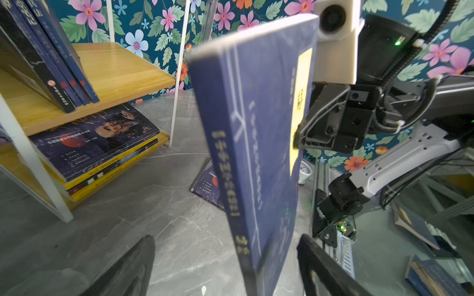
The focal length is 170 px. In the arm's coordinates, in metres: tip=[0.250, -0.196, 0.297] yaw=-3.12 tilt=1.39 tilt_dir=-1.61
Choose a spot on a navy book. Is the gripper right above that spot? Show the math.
Navy book: pixel (256, 143)
Spot straight below the gripper: (225, 245)
Gap right in the image: about -0.004 m
Gap up in the image: about 0.013 m
Image right, in the arm's axes = (cos(yaw), sin(yaw)) = (cos(-3.12), sin(-3.12)) = (-1.000, -0.022)
Image up, in the arm's axes = (-sin(yaw), cos(yaw)) = (0.022, -1.000)
Move = gap right * image right + gap up * image up = -0.004 * (-1.000, -0.022) + 0.013 * (0.022, -1.000) = (0.004, -0.013) m
Target = tip + move = (0.250, -0.196) + (0.004, -0.013) = (0.254, -0.209) m
Distance to move = sqrt(0.004^2 + (-0.013)^2) = 0.014 m
Lined up (within 0.02 m)? 0.014 < 0.02, so yes
